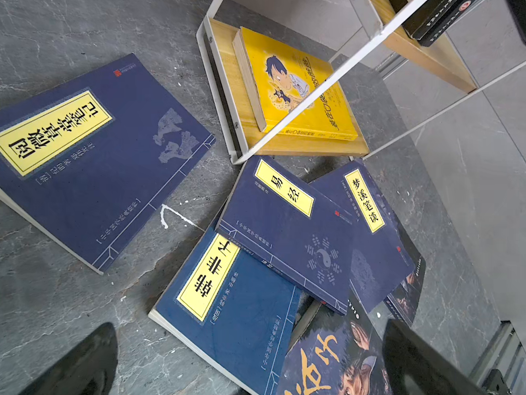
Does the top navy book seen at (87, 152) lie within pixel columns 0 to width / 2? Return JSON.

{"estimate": "yes"}

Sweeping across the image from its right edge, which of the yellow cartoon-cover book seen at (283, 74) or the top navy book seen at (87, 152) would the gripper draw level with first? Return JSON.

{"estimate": "the yellow cartoon-cover book"}

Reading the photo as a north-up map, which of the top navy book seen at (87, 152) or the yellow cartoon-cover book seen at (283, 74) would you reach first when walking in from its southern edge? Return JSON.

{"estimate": "the top navy book"}

